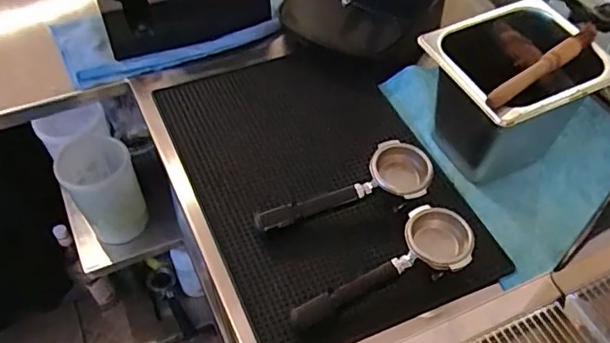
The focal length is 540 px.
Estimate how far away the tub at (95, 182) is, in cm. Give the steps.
Edges: (79, 137), (131, 241)
True size ≈ 22.5 cm
Size in the image = √((131 − 79)² + (241 − 137)²) = 116 px
Distance = focal length × true size / size in the image = 540 × 22.5 / 116 = 104.7 cm
